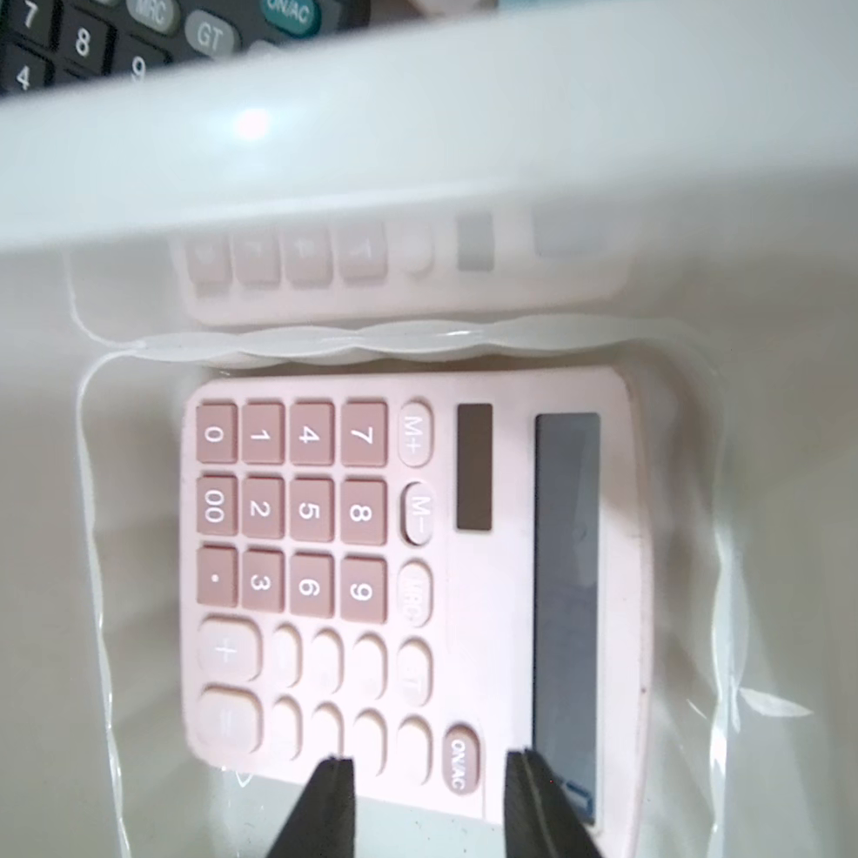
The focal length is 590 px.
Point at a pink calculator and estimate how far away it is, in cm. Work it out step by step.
Position in the image: (417, 536)
Opposite edges: (416, 373), (416, 806)
Size in pixels = 806 − 373 = 433 px
True size ≈ 12.0 cm
Distance = focal length × true size / size in pixels = 590 × 12.0 / 433 = 16.4 cm
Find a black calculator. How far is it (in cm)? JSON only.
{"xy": [127, 10], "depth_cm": 17.7}
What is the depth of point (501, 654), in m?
0.164
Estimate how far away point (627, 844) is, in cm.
15.2
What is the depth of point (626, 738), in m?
0.149
